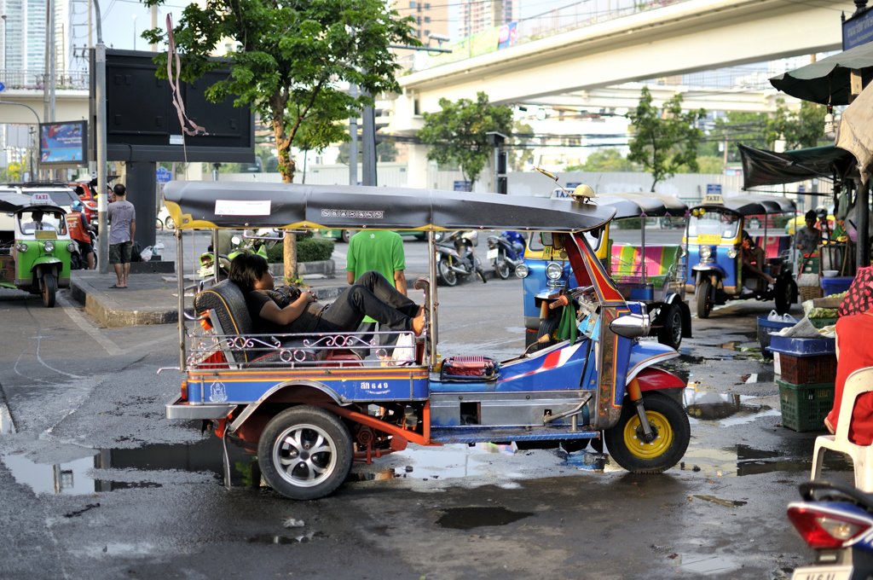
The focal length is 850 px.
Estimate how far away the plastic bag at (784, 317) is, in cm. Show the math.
Opposite edges: (767, 316), (798, 320)
Physical size ≈ 33.8 cm
Size in the image = √((798 − 767)² + (320 − 316)²) = 31 px
Depth = focal length × physical size / size in the image = 850 × 33.8 / 31 = 926.8 cm
